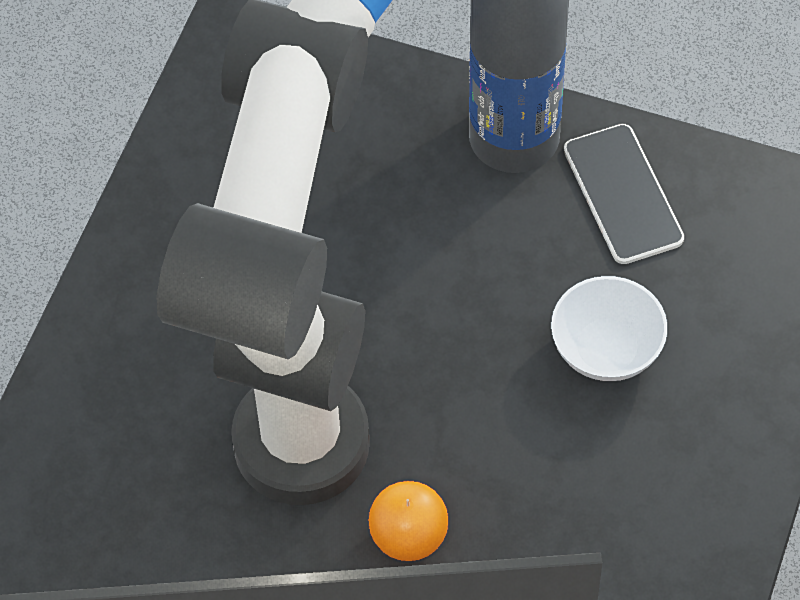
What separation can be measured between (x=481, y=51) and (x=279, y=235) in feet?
1.542

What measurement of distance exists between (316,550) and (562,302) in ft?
1.051

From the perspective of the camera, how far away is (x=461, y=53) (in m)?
3.454

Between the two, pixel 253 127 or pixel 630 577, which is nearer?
pixel 253 127

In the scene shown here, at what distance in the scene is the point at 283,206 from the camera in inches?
74.82

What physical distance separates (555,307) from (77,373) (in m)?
0.442

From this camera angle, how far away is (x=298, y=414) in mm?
2113

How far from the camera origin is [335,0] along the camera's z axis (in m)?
2.127

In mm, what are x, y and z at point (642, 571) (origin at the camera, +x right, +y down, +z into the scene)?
(212, 237, 2175)

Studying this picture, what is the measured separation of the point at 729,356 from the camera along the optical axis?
2280 millimetres

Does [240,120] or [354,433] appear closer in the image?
[240,120]

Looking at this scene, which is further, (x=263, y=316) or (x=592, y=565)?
(x=263, y=316)

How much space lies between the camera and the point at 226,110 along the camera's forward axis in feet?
7.962

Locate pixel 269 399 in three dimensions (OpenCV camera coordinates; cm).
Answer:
(-11.0, 8.4, 210.3)

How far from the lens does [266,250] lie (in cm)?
182.2

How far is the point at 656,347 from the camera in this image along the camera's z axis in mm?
2258

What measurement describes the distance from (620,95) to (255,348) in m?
1.645
